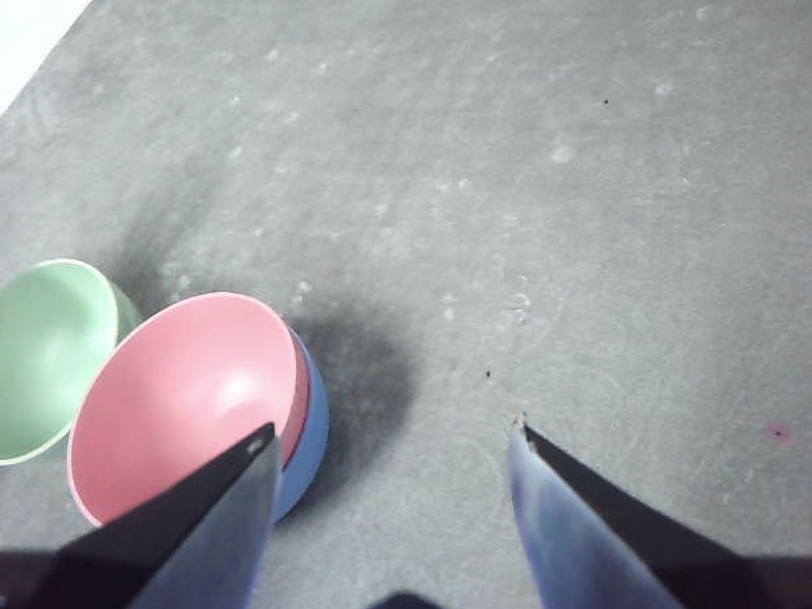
The axial distance from the jaws to the green bowl at <24, 375> is 31 centimetres.
The axial distance from the jaws to the blue bowl at <301, 467> is 17 centimetres.
The vertical component of the blue bowl at <301, 467>'s offset from the gripper axis, in the wrist image, is 12 centimetres down.
In the photo, the blue bowl at <301, 467> is found to the left of the gripper.
In the photo, the green bowl at <24, 375> is found to the left of the gripper.
